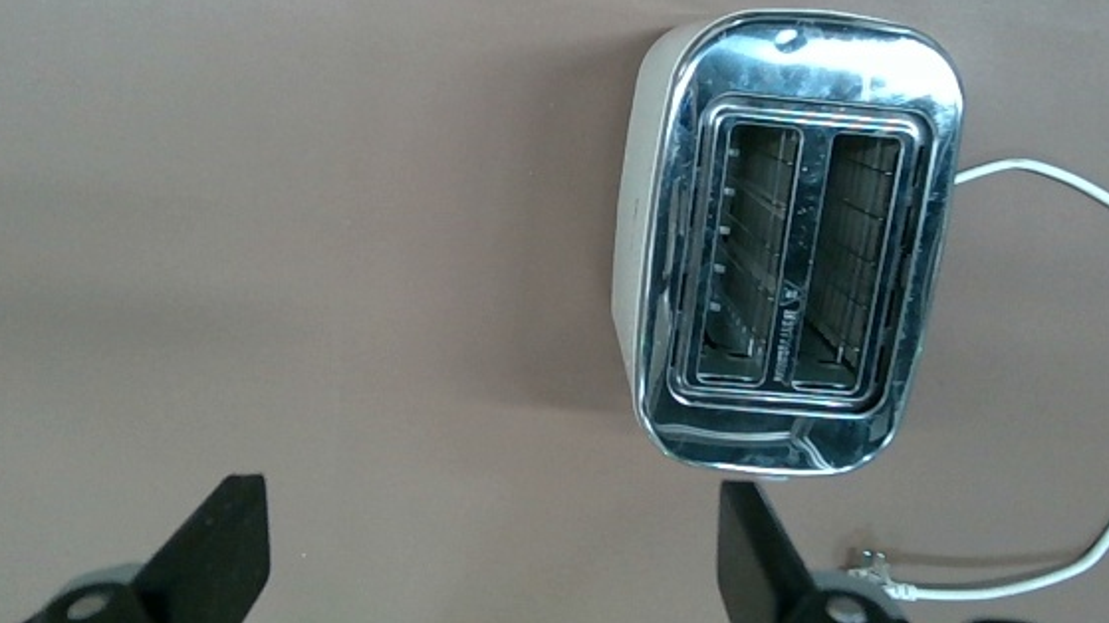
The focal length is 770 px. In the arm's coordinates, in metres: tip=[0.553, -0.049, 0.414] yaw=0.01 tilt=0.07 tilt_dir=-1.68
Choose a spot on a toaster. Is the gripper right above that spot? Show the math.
Toaster: pixel (794, 235)
Spot straight below the gripper: (534, 195)
Gap right in the picture ~ 0.134 m
Gap up in the picture ~ 0.007 m, ignoring height (the point only appears below the landing spot because of the viewpoint)
Picture right, in the arm's axes = (cos(yaw), sin(yaw)) = (cos(0.01), sin(0.01)) = (1.000, 0.010)
Picture up, in the arm's axes = (-sin(yaw), cos(yaw)) = (-0.010, 1.000)
Move = gap right * picture right + gap up * picture up = 0.134 * (1.000, 0.010) + 0.007 * (-0.010, 1.000) = (0.134, 0.008) m
Target = tip + move = (0.553, -0.049) + (0.134, 0.008) = (0.687, -0.041) m
Length of the move = sqrt(0.134**2 + 0.008**2) = 0.134 m
Lined up (within 0.02 m)? 0.134 >= 0.02, so no
